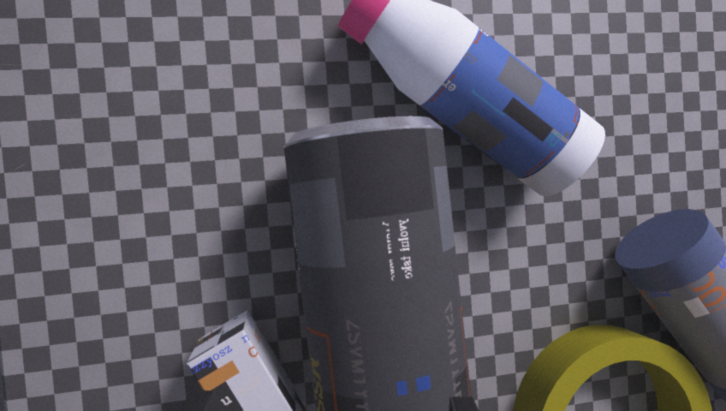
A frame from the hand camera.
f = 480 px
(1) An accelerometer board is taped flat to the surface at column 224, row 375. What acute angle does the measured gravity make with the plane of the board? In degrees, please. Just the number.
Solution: 90
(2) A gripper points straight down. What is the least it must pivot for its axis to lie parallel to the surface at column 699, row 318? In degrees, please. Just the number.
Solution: 41
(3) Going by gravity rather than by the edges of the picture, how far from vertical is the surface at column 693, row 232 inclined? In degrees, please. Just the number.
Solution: 0
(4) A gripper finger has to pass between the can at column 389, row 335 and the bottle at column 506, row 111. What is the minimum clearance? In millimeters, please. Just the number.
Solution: 10
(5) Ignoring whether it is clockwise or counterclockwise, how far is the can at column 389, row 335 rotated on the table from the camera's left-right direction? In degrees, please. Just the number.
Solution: 83
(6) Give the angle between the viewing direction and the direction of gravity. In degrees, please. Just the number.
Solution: 10
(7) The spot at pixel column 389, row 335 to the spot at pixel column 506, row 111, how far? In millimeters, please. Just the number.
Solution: 106
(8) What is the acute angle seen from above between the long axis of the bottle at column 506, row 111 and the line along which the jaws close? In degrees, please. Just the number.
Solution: 33
